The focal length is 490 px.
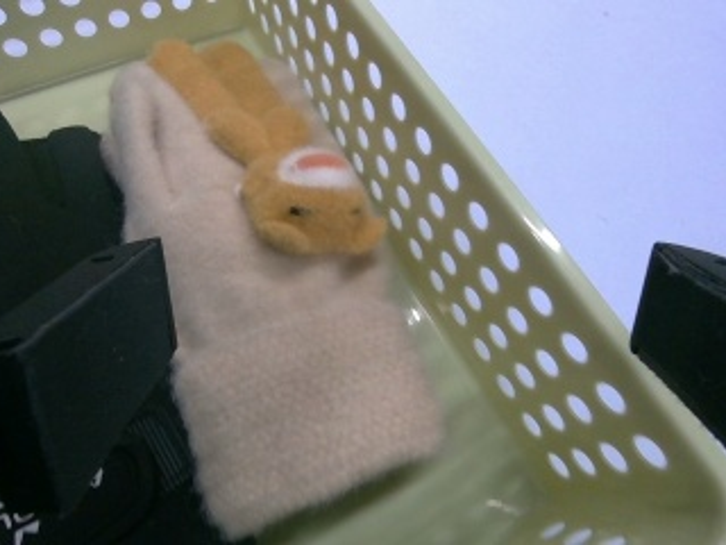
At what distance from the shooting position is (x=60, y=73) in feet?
0.739

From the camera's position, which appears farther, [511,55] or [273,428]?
[511,55]

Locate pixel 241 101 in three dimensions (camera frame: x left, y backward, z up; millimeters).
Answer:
(49, -200, 69)

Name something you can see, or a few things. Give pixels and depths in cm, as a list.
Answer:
- cream fleece glove (277, 375): 14.1 cm
- pale green basket (525, 307): 14.0 cm

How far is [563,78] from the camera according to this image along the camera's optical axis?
0.267 metres

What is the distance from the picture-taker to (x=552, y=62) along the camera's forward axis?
0.271 meters

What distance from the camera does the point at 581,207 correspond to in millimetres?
233

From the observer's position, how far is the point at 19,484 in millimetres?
64

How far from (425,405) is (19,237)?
0.143 meters

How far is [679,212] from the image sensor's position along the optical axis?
0.238 metres

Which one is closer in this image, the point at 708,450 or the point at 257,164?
the point at 708,450

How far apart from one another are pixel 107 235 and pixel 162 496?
0.089 meters

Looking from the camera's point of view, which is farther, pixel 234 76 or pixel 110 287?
pixel 234 76

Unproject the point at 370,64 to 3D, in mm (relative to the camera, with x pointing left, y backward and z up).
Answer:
(-3, -163, 69)

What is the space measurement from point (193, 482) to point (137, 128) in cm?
12.2

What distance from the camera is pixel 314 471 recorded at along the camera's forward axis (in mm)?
134

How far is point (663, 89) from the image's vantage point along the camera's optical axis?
271 mm

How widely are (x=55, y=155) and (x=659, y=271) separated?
20.1cm
